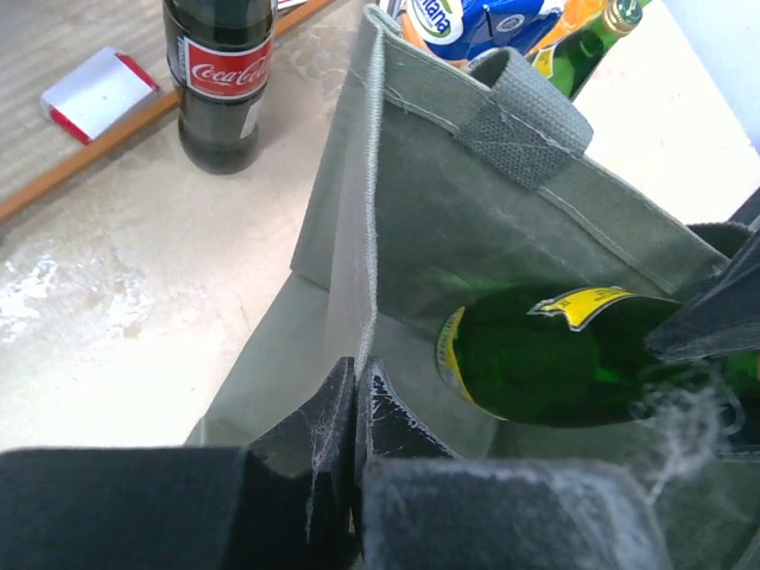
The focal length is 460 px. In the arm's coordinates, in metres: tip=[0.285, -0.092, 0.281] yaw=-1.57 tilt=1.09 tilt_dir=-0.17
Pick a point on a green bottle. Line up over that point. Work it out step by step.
Green bottle: pixel (542, 355)
Where the gripper would land: (275, 386)
Gap right in the picture ≈ 0.081 m
Gap up in the picture ≈ 0.007 m
Picture right, in the arm's axes = (cos(yaw), sin(yaw)) = (cos(-1.57), sin(-1.57)) = (0.001, -1.000)
Picture up, in the arm's axes = (-sin(yaw), cos(yaw)) = (1.000, 0.001)
Move = gap right × picture right + gap up × picture up = 0.081 × (0.001, -1.000) + 0.007 × (1.000, 0.001) = (0.007, -0.081) m
New position = tip + move = (0.285, -0.092) + (0.007, -0.081) = (0.292, -0.173) m
Distance to move = √(0.007² + (-0.081)²) = 0.081 m
Lined up to begin with (within 0.02 m)? 0.081 ≥ 0.02, so no
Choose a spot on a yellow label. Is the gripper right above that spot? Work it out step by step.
Yellow label: pixel (584, 303)
Where the gripper would land: (275, 386)
Gap right in the picture ≈ 0.091 m
Gap up in the picture ≈ 0.027 m
Picture right, in the arm's axes = (cos(yaw), sin(yaw)) = (cos(-1.57), sin(-1.57)) = (0.001, -1.000)
Picture up, in the arm's axes = (-sin(yaw), cos(yaw)) = (1.000, 0.001)
Move = gap right × picture right + gap up × picture up = 0.091 × (0.001, -1.000) + 0.027 × (1.000, 0.001) = (0.027, -0.091) m
New position = tip + move = (0.285, -0.092) + (0.027, -0.091) = (0.312, -0.183) m
Distance to move = √(0.027² + (-0.091)²) = 0.095 m
Lined up (within 0.02 m)? 0.095 ≥ 0.02, so no
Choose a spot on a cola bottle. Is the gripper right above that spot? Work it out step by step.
Cola bottle: pixel (220, 40)
Where the gripper would land: (275, 386)
Gap right in the picture ≈ -0.058 m
Gap up in the picture ≈ 0.179 m
Picture right, in the arm's axes = (cos(yaw), sin(yaw)) = (cos(-1.57), sin(-1.57)) = (0.001, -1.000)
Picture up, in the arm's axes = (-sin(yaw), cos(yaw)) = (1.000, 0.001)
Move = gap right × picture right + gap up × picture up = -0.058 × (0.001, -1.000) + 0.179 × (1.000, 0.001) = (0.179, 0.058) m
New position = tip + move = (0.285, -0.092) + (0.179, 0.058) = (0.464, -0.034) m
Distance to move = √(0.179² + 0.058²) = 0.188 m
Lined up (within 0.02 m)? 0.188 ≥ 0.02, so no
